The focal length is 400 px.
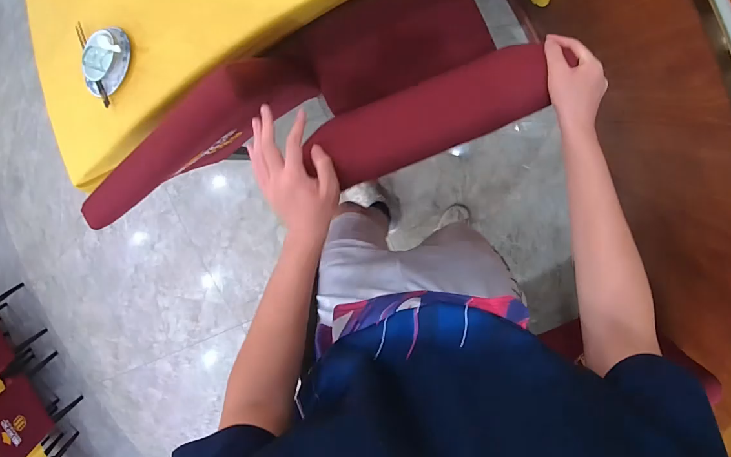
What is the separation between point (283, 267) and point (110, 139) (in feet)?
2.061

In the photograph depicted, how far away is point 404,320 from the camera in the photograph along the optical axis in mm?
458

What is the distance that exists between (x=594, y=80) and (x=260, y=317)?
1.574 feet

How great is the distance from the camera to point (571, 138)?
39.0 centimetres

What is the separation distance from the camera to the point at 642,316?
1.058 ft

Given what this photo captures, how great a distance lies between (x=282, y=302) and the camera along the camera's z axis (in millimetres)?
444

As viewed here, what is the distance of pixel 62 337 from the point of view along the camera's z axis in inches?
80.47

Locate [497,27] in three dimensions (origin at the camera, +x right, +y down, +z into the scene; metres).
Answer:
(0.438, -0.692, 1.178)

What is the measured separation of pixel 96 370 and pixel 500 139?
8.813 ft

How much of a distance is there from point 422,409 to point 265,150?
35.0 cm

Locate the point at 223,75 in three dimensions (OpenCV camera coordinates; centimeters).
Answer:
(-20.0, -21.2, 49.7)

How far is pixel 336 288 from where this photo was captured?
645 mm

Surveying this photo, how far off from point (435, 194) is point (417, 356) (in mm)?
1045

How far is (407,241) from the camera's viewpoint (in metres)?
1.485

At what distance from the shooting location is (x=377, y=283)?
24.07 inches

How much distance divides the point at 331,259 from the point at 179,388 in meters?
1.700

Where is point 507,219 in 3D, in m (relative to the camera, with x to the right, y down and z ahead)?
(0.530, -0.035, 1.414)

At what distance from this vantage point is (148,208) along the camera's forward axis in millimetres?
1647
